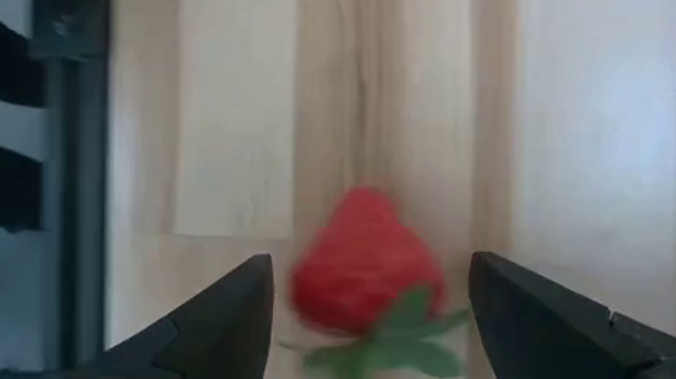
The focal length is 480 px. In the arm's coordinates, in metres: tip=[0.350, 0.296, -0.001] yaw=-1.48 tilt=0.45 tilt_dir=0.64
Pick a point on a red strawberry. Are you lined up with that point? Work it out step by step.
Red strawberry: at (366, 260)
Where the gripper would land: (374, 271)
Offset right in the picture ≈ 0.000 m
Offset up in the picture ≈ 0.004 m
Picture right, in the arm's axes = (cos(yaw), sin(yaw)) = (cos(-1.48), sin(-1.48)) = (0.091, -0.996)
Picture up, in the arm's axes = (-sin(yaw), cos(yaw)) = (0.996, 0.091)
Move = offset right × picture right + offset up × picture up = 0.000 × (0.091, -0.996) + 0.004 × (0.996, 0.091) = (0.004, 0.000) m
Target = tip + move = (0.350, 0.296) + (0.004, 0.000) = (0.354, 0.296) m
Length of the move = √(0.004² + 0.000²) = 0.004 m
Lined up (within 0.02 m)? 0.004 < 0.02, so yes
